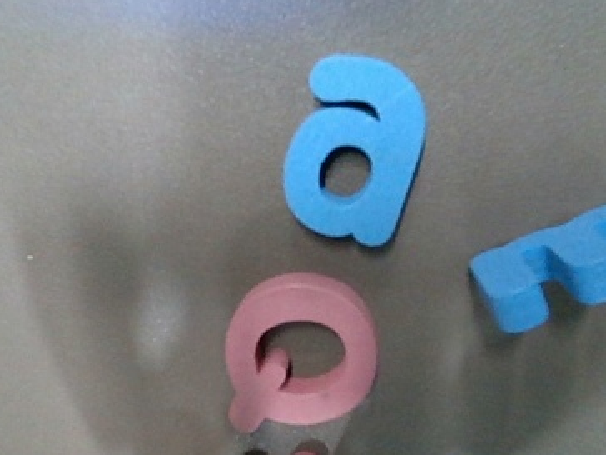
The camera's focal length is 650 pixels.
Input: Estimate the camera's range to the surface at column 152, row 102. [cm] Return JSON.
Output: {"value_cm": 12.6}
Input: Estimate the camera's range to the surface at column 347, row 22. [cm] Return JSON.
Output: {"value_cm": 12.1}
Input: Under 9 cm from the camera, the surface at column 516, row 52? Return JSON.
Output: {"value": false}
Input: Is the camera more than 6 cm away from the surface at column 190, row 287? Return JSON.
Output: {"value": true}
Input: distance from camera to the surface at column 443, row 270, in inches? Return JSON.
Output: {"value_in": 5.2}
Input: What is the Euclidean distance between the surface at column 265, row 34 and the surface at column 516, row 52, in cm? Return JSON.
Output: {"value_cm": 4.6}
